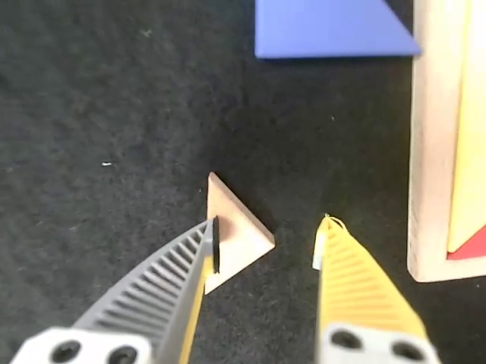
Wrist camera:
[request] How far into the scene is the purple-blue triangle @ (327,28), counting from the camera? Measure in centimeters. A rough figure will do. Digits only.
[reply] 10
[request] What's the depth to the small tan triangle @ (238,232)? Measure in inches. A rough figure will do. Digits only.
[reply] 5
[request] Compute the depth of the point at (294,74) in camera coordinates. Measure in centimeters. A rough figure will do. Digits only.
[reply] 11
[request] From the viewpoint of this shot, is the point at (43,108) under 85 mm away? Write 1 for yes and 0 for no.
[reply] 0
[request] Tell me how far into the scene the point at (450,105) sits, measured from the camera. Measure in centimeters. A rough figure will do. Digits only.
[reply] 10
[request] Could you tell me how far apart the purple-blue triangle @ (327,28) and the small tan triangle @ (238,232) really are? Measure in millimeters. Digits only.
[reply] 72
